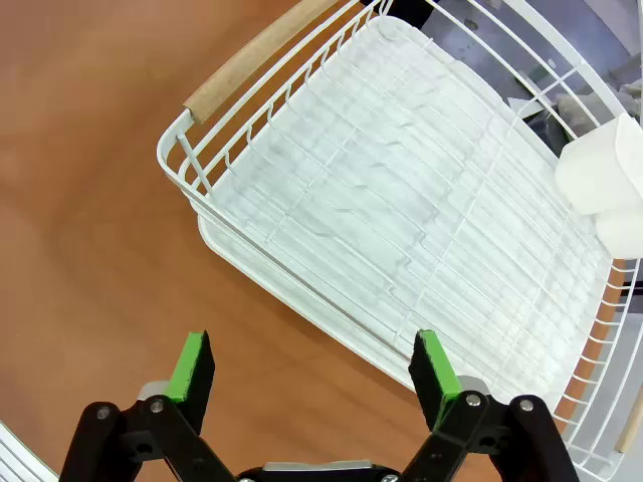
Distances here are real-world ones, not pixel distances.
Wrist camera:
Let me check the distance from the spot at pixel (x=340, y=146) to the spot at pixel (x=410, y=421). A rough figure will do. Say it as you would aloud.

Twenty-six centimetres.

Checking: how far is the spot at pixel (x=410, y=421) from my camera right now? A rough figure will do. Say it as you would aloud.

Thirty-one centimetres.

How far from the camera would you say the spot at pixel (x=340, y=146) is? A rough figure will do. Say it as you would aloud.

Thirty-two centimetres.

What's the distance to the spot at pixel (x=224, y=89) from the camera position? A rough figure will do. Say it as you would aloud.

Eighteen centimetres.

Say the depth of the spot at pixel (x=67, y=119). A rough figure will do. Say it as you would aloud.

Twenty-eight centimetres.

Can you tell how far the spot at pixel (x=223, y=325) is from the camera? A rough figure will do. Say it as you would aloud.

Twenty-nine centimetres.

Looking at this photo, what's the depth of the spot at pixel (x=223, y=88)? A rough figure will do. Say it as you would aloud.

Eighteen centimetres.

how far is it the spot at pixel (x=67, y=119) to the spot at pixel (x=223, y=88)
A rough figure will do. Say it as you would aloud.

Twenty-two centimetres.

